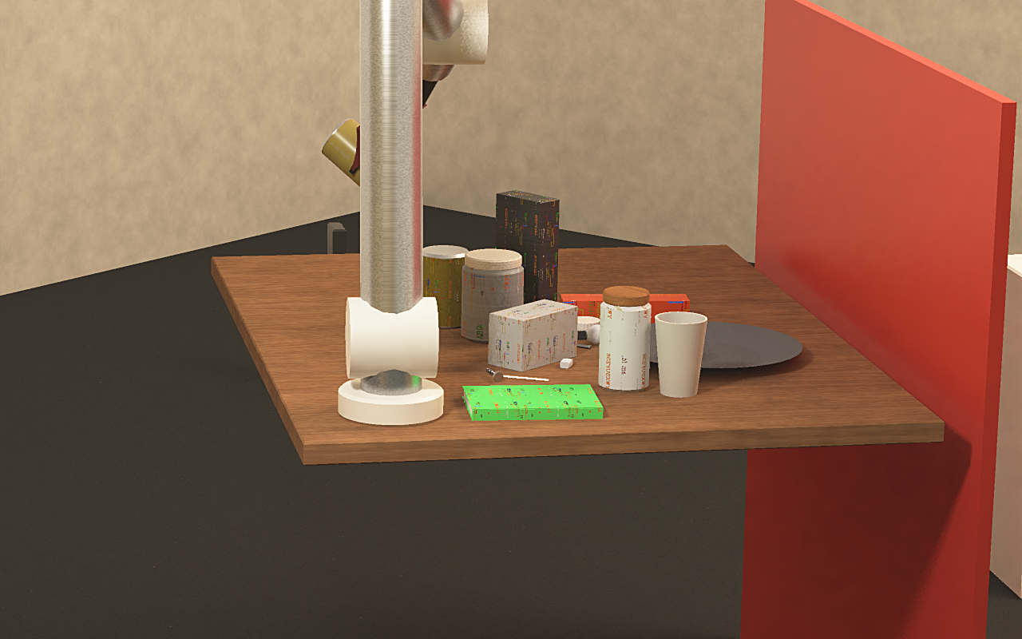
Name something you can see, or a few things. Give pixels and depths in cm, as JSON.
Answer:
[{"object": "can", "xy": [444, 282], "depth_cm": 455.8}, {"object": "jar", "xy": [624, 339], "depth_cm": 422.8}]

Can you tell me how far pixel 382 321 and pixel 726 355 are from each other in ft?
2.000

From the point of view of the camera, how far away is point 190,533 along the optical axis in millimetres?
5872

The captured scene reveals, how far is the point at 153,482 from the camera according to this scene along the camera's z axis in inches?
243.77

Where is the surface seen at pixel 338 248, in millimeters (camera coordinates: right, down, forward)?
(-366, -152, 6747)

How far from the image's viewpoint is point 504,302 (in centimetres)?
448.0

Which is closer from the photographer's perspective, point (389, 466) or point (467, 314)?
point (467, 314)

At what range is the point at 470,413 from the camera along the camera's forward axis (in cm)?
413.3

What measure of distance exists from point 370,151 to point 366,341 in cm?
24.3

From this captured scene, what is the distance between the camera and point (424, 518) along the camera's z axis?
5993mm

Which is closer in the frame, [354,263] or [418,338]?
[418,338]

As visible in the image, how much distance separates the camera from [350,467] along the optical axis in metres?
6.316

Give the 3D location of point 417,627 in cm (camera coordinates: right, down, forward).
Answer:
(-15.8, 52.4, 538.9)

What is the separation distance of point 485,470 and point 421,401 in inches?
89.03

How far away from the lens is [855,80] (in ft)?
15.253

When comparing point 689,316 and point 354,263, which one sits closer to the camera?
point 689,316

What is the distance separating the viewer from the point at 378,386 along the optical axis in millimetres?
4080

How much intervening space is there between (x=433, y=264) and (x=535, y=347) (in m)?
0.269
